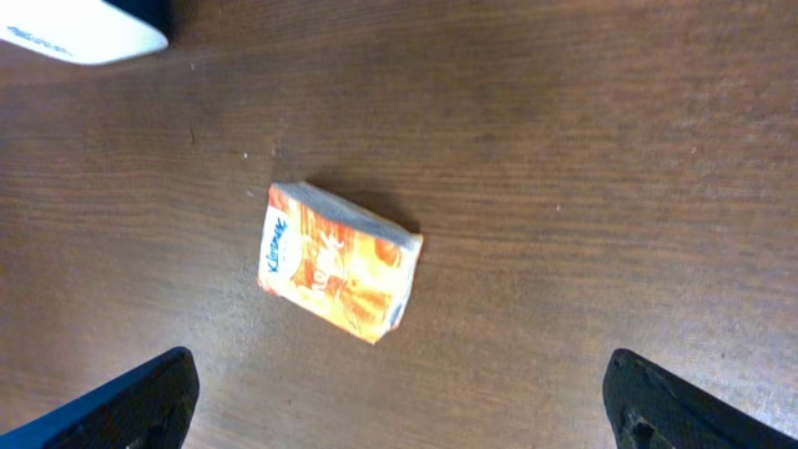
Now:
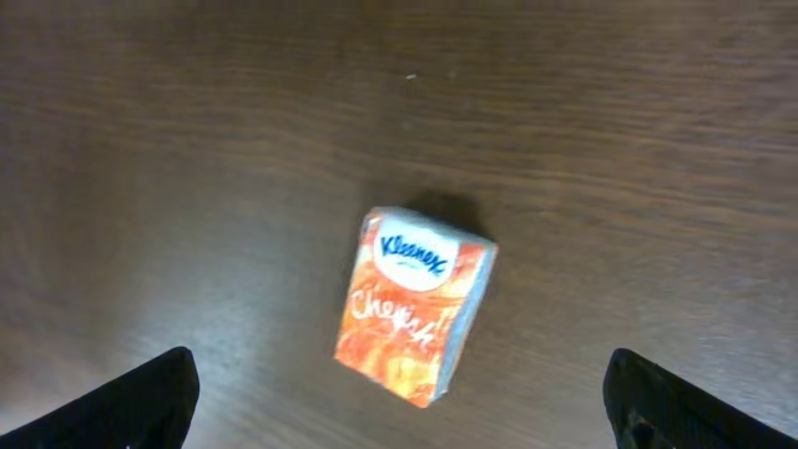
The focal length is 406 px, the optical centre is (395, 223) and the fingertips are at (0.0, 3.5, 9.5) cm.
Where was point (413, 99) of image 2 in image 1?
[250, 172]
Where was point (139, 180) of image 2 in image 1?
[65, 255]
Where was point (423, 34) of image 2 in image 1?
[247, 121]
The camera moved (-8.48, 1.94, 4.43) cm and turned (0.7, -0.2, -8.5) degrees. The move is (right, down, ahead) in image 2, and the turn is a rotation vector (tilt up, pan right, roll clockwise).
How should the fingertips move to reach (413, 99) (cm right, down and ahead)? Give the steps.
Match in image 1: (250, 172)
Lens distortion: small
Corrected for the turn = (250, 172) rotated by (-0.7, 0.2, 8.5) degrees = (261, 156)
Shift in x = 261 - 413 = -152 px
Pixels from centre = 261 - 395 = -134 px
Depth = (focal length * move right - pixels from centre * move ahead) / shift = (406 * (-8.48) - (-134) * 4.43) / (-152) = (-3442.88 - (-593.62)) / (-152) = -2849.26 / (-152) = 18.7 cm
Right of the camera = (x - centre x) * depth / focal length = (413 - 395) * 18.7 / 406 = 0.8 cm
Down from the camera = (y - centre y) * depth / focal length = (99 - 223) * 18.7 / 406 = -5.7 cm
From the fingertips = (right, down, depth) - fingertips = (0.8, -5.7, 18.7) - (0.0, 3.5, 9.5) = (0.8, -9.2, 9.2) cm
Between the fingers? no
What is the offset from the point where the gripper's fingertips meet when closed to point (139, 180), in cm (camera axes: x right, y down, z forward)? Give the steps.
Match in image 1: (65, 255)
Lens distortion: small
Corrected for the turn = (65, 255) rotated by (-0.7, 0.2, 8.5) degrees = (66, 211)
Shift in x = 66 - 139 = -73 px
Pixels from centre = 66 - 395 = -329 px
Depth = (focal length * move right - pixels from centre * move ahead) / shift = (406 * (-8.48) - (-329) * 4.43) / (-73) = (-3442.88 - (-1457.47)) / (-73) = -1985.41 / (-73) = 27.2 cm
Right of the camera ≈ -17.4 cm
Down from the camera ≈ -2.9 cm
From the fingertips = (right, down, depth) - fingertips = (-17.4, -2.9, 27.2) - (0.0, 3.5, 9.5) = (-17.4, -6.4, 17.7) cm
Between the fingers? no
